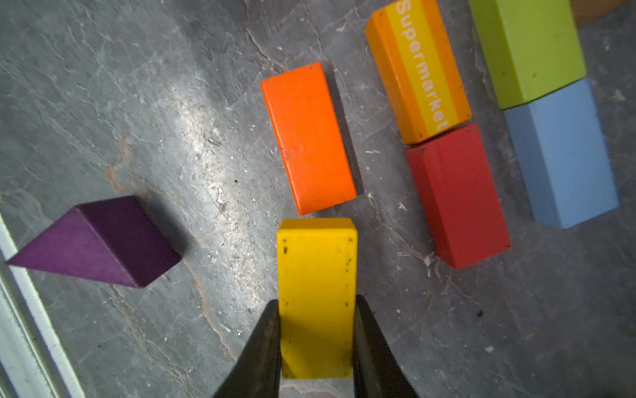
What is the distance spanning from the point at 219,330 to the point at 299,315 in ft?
0.23

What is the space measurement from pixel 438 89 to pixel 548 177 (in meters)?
0.07

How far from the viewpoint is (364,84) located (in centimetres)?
11.3

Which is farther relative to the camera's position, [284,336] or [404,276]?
[404,276]

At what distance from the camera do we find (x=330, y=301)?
0.272ft

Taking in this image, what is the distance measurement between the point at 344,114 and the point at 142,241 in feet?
0.38

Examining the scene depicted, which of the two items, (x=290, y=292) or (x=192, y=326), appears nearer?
(x=290, y=292)

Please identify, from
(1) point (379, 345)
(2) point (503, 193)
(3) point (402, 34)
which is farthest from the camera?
(2) point (503, 193)

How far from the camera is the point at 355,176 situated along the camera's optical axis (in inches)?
4.66

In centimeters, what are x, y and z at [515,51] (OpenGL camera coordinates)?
(9.0, 5.8, -9.9)

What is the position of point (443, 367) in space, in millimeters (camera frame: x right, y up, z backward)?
(77, -95, -130)

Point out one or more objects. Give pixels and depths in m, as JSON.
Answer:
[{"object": "green block", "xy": [526, 52], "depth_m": 0.099}, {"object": "purple wedge", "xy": [96, 241], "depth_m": 0.093}, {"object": "orange block", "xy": [307, 138], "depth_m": 0.102}, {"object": "yellow block", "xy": [317, 268], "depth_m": 0.081}]

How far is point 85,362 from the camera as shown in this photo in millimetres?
127

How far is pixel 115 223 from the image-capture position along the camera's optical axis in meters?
0.10

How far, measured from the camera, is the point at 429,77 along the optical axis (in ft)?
0.33

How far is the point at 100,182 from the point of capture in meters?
0.12

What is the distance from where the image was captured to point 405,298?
0.13 meters

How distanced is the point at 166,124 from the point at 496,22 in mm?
163
